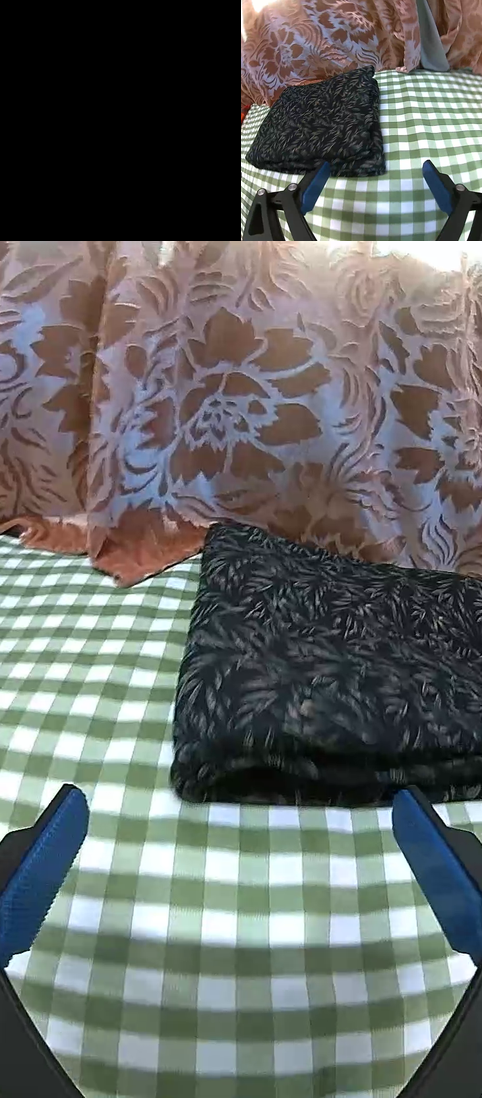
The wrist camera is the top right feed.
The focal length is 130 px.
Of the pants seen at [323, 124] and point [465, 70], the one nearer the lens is the pants seen at [323, 124].
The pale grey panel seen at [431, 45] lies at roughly 20.9 centimetres from the camera.
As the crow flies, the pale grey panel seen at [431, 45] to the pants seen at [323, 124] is 27.3 centimetres.
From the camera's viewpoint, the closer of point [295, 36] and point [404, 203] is point [404, 203].
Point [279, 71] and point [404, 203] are 49.6 centimetres apart.
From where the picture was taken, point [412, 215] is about 10.3 centimetres away.
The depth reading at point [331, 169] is 15.2 centimetres.
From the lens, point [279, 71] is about 34.8 centimetres away.
